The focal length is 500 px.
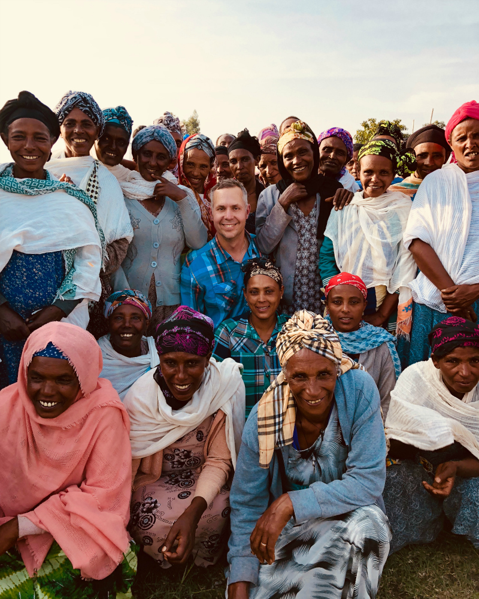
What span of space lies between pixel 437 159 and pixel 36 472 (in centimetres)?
391

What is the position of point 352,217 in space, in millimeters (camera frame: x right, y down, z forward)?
(950, -689, 4152)

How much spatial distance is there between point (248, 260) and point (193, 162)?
1251 millimetres

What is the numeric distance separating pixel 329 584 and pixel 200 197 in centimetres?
343

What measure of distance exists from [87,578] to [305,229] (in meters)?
3.05

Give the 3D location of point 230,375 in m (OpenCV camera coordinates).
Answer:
(-0.06, 0.48, 3.13)

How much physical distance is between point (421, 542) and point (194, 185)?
3.45 metres

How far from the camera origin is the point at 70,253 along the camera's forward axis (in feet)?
10.9

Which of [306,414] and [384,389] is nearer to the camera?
[306,414]

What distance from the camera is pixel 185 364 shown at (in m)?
2.93

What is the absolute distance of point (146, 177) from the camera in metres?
4.21

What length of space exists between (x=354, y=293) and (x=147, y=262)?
171 centimetres

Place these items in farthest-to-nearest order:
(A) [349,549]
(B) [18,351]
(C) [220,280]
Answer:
(C) [220,280]
(B) [18,351]
(A) [349,549]

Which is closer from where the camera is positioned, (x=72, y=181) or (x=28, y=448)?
(x=28, y=448)

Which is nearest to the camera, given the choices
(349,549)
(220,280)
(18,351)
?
(349,549)

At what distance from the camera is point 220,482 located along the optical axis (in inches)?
116

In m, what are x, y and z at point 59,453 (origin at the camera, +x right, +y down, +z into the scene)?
(-0.93, 0.80, 2.57)

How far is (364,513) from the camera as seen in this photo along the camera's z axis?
2.43 meters

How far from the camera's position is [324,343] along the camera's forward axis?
97.7 inches

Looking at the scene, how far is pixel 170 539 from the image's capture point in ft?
8.57

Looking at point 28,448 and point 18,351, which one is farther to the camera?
point 18,351

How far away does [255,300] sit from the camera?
3709 mm

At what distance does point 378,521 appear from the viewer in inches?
94.7
